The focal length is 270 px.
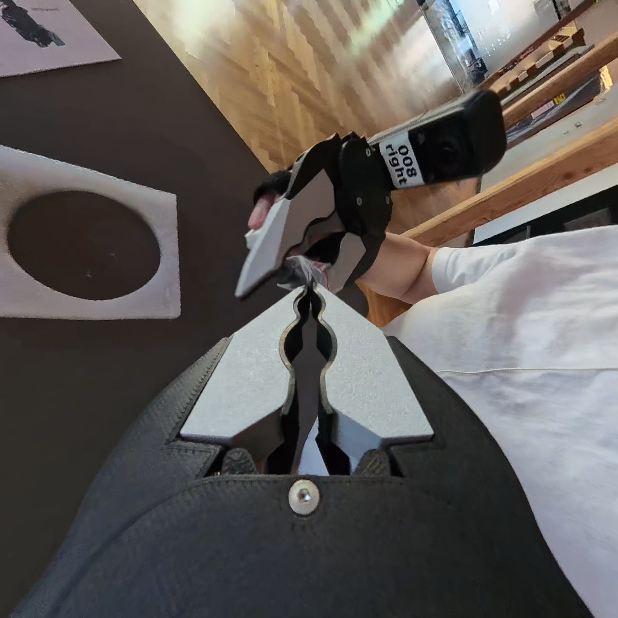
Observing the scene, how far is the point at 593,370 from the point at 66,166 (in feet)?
1.388

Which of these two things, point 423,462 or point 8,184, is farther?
point 8,184

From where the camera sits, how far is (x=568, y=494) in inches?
6.60

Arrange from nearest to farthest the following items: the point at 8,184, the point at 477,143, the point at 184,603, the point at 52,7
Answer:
the point at 184,603 < the point at 477,143 < the point at 8,184 < the point at 52,7

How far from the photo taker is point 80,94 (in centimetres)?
23.7

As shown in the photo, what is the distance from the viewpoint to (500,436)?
0.202 m

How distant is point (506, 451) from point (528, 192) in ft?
7.002

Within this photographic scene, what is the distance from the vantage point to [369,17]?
162.38 inches

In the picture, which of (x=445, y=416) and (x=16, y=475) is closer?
(x=445, y=416)

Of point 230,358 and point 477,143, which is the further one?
point 477,143

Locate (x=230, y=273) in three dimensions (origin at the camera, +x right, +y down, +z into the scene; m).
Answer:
(-0.083, -0.037, 0.282)

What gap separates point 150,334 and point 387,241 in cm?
32.1

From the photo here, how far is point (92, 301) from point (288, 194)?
160 millimetres

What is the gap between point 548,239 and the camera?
0.953ft

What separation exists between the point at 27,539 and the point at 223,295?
20.1 cm

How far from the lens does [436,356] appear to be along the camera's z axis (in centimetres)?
27.1

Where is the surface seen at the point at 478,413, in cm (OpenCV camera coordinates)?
(14.0, 8.7, 21.9)

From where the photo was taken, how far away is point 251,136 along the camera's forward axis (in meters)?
1.857

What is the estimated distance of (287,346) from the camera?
97mm

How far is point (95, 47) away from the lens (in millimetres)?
258

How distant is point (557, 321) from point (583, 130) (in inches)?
277.82

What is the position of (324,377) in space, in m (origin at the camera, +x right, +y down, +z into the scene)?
(0.004, 0.020, 0.080)

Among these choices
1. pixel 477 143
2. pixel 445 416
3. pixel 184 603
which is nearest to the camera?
pixel 184 603
